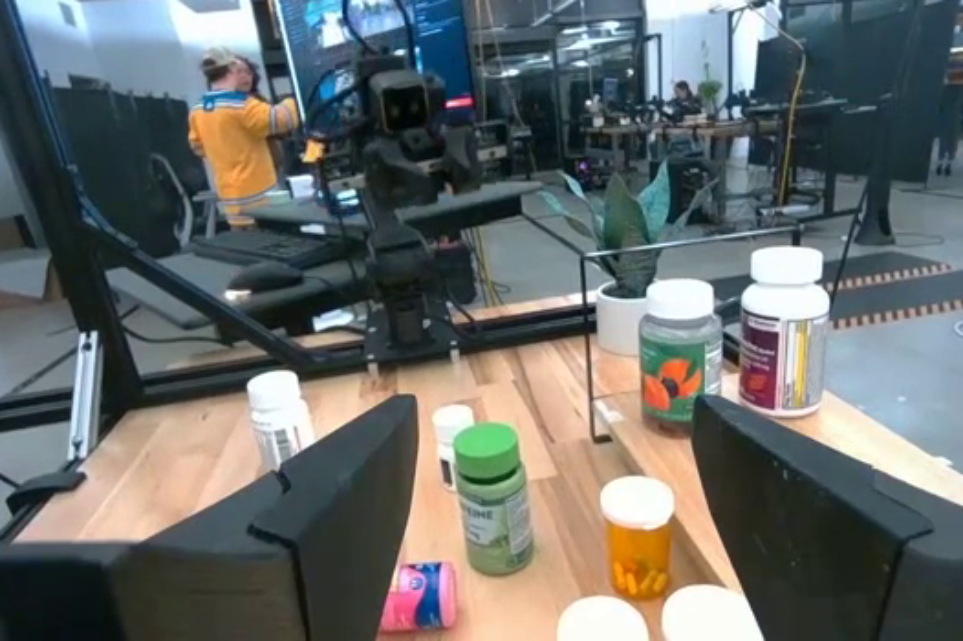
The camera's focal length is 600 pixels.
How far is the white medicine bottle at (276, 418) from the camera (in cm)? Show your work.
Actual size: about 4.8 cm
Endpoints: (254, 425), (308, 410)
Size in pixels = sqrt((308 - 254)^2 + (425 - 410)^2) = 56 px
Depth = focal length * actual size / size in pixels = 600 * 4.8 / 56 = 51.4 cm
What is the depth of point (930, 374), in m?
2.214
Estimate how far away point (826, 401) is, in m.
0.494
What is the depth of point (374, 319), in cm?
84.2
